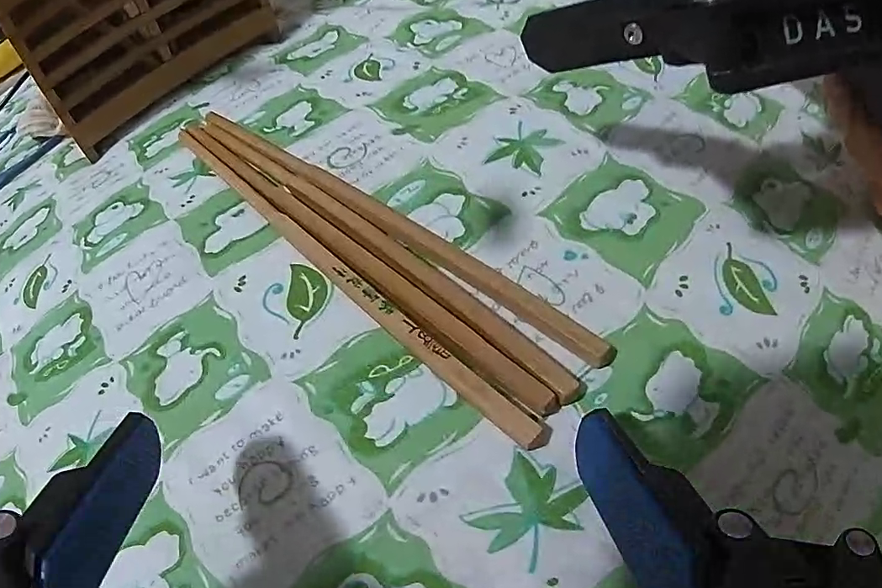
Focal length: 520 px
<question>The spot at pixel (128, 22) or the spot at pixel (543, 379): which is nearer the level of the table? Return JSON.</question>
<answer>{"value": "spot at pixel (543, 379)"}</answer>
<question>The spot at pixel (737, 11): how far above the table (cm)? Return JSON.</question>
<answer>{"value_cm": 8.3}</answer>
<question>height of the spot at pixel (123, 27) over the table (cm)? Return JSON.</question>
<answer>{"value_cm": 5.4}</answer>
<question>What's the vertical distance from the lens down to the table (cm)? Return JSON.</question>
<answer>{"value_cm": 12.4}</answer>
